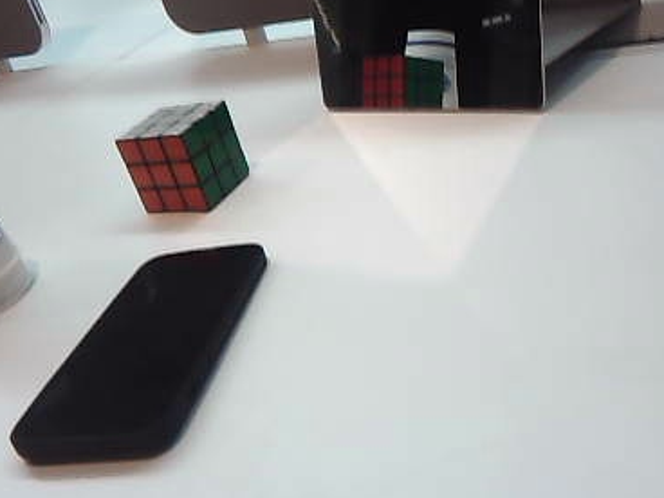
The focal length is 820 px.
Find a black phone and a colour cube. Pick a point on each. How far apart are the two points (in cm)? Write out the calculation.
Black phone: at (125, 392), depth ≈ 38.1 cm
Colour cube: at (181, 154), depth ≈ 54.0 cm
Gap across the image ≈ 12.5 cm
Depth gap = 54.0 − 38.1 = 15.9 cm
Straight-line distance = √(gap across the image² + depth gap²) = √(12.5² + 15.9²) = 20.2 cm
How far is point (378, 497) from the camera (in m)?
0.304
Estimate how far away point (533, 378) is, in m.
0.339
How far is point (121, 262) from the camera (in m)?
0.523
